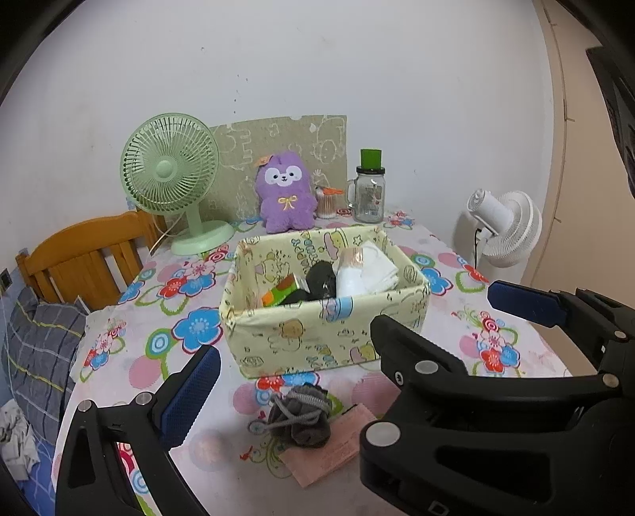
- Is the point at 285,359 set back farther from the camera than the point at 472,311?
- no
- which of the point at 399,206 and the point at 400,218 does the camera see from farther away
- the point at 399,206
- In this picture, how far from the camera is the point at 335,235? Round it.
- 32 centimetres
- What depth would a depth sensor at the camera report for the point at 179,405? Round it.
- 7 centimetres
